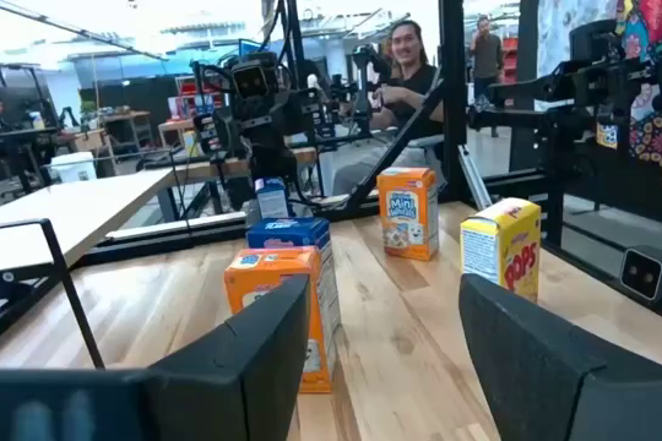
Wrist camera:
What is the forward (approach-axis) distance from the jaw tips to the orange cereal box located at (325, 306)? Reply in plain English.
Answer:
The gripper's remaining advance to be level with the orange cereal box located at (325, 306) is 205 mm.
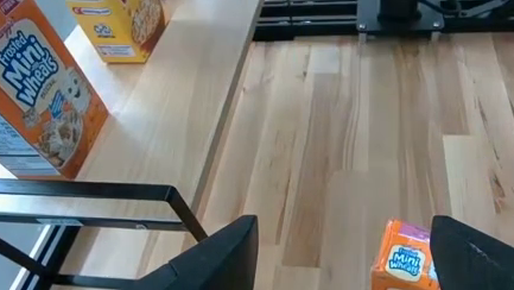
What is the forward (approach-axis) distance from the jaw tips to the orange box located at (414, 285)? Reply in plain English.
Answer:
The gripper's remaining advance to be level with the orange box located at (414, 285) is 104 mm.
